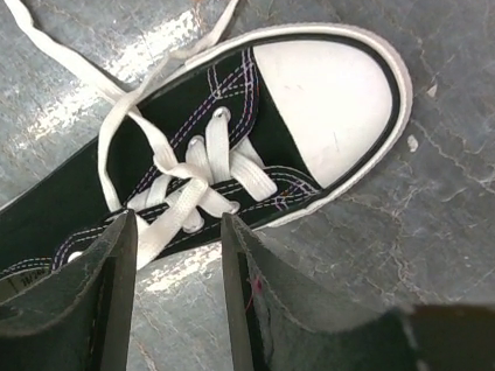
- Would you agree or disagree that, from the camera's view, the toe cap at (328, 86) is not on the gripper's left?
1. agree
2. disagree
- 1
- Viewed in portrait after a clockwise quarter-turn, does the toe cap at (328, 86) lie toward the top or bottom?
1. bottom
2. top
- 1
